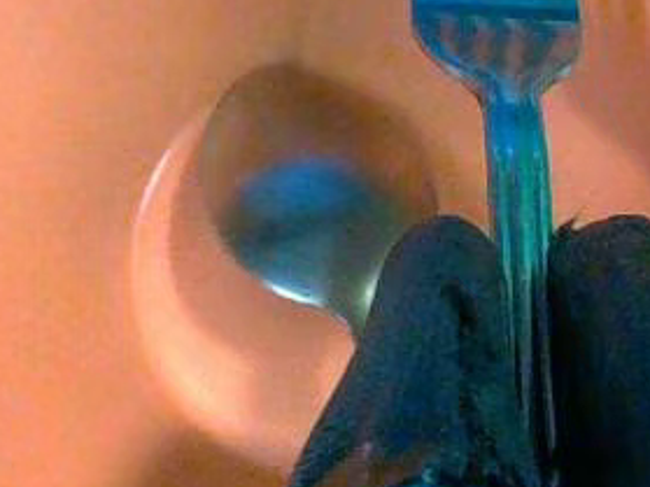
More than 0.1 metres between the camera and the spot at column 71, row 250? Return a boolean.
true
